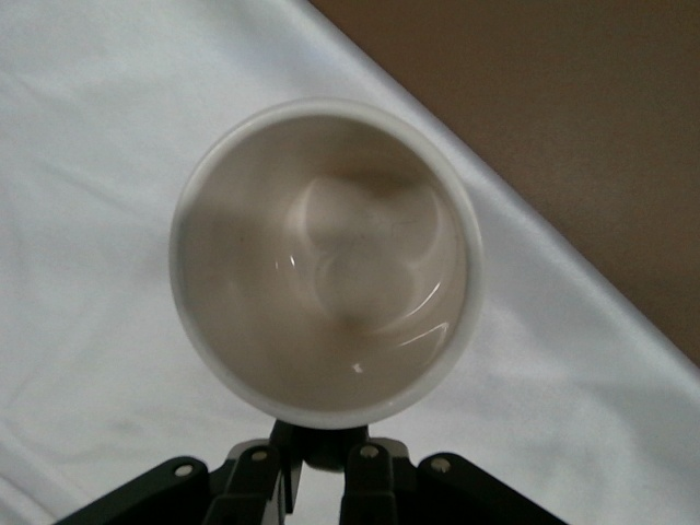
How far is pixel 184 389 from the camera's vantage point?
0.295 metres

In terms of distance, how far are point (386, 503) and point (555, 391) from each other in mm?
225

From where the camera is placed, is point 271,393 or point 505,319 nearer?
point 271,393

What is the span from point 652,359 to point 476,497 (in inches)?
9.29

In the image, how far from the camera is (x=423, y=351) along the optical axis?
178mm

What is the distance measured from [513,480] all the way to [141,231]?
302 millimetres

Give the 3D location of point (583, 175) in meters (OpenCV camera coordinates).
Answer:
(0.142, -0.055, 0.259)

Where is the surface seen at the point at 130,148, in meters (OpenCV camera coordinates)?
(-0.148, -0.078, 0.281)

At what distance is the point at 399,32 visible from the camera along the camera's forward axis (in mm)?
260

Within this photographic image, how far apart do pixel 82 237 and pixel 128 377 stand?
0.102m

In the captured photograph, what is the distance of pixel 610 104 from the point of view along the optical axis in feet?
0.830

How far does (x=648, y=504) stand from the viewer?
275 mm

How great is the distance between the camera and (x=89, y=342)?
0.964ft

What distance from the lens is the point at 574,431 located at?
275 mm

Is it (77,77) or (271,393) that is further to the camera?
(77,77)

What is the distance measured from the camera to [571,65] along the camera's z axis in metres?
0.252

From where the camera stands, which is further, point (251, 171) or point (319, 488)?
point (319, 488)

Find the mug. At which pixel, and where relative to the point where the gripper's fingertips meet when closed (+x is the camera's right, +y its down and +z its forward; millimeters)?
(328, 263), offset (0, -60, 33)
